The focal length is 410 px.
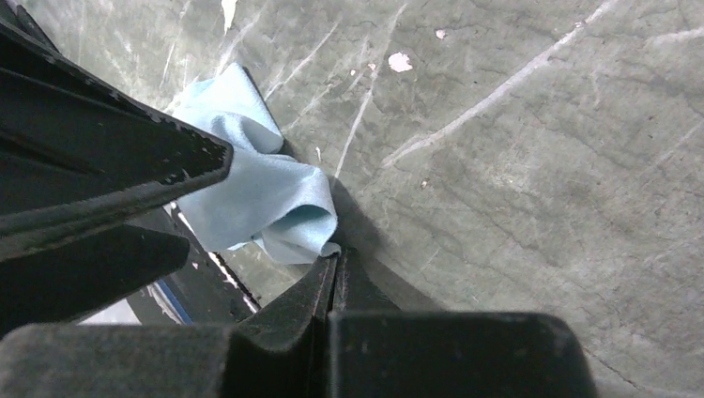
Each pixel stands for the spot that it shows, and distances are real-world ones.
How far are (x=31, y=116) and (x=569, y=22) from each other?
0.126 meters

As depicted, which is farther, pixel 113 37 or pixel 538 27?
pixel 113 37

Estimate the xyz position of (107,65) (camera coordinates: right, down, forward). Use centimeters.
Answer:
(-15.2, -8.3, 25.3)

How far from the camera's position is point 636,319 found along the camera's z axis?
98mm

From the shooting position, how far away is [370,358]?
32mm

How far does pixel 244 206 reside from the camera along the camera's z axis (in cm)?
14.6

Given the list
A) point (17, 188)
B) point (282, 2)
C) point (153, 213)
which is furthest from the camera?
point (153, 213)

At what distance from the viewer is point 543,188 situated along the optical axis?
0.106 m

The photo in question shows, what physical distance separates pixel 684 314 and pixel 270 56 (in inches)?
6.02

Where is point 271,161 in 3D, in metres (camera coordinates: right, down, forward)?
(-0.029, -0.013, 0.146)

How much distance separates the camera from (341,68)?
0.140 metres

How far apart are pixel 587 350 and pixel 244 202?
115 mm

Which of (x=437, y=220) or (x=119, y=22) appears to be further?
(x=119, y=22)

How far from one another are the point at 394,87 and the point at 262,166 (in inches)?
2.09

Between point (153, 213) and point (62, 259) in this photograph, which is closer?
point (62, 259)

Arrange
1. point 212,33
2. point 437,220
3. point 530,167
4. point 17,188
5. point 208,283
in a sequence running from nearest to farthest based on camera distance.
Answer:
1. point 17,188
2. point 530,167
3. point 437,220
4. point 212,33
5. point 208,283

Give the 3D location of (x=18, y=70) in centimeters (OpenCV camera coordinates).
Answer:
(-7.7, -3.0, 9.4)

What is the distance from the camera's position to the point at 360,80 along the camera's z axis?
0.445ft

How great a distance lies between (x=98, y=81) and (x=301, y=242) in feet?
0.260

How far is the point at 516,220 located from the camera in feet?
0.367

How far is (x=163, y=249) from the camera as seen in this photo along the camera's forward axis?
16.1cm

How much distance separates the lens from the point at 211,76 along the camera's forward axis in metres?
0.188

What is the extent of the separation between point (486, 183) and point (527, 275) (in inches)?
1.11
